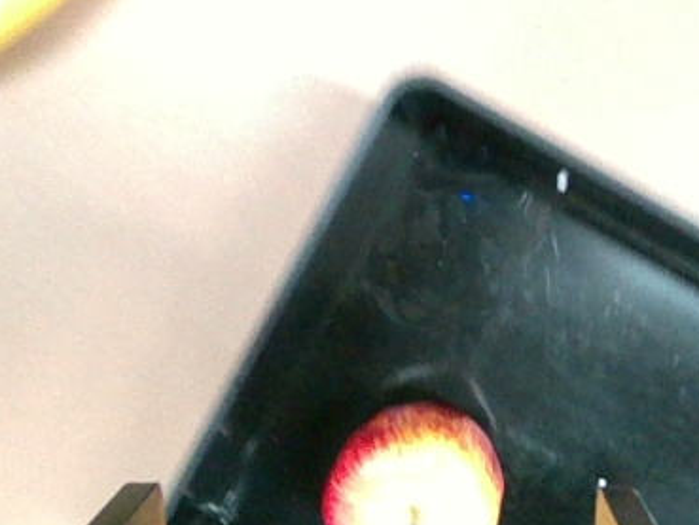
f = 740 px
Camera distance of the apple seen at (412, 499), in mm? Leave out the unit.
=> 278
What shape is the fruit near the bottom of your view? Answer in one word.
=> Round
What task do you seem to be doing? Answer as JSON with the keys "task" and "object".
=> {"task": "picking up or placing a fruit at a tray", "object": "apple"}
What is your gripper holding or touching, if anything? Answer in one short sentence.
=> My gripper doesn't appear to be holding anything; its fingers are open on either side of an apple.
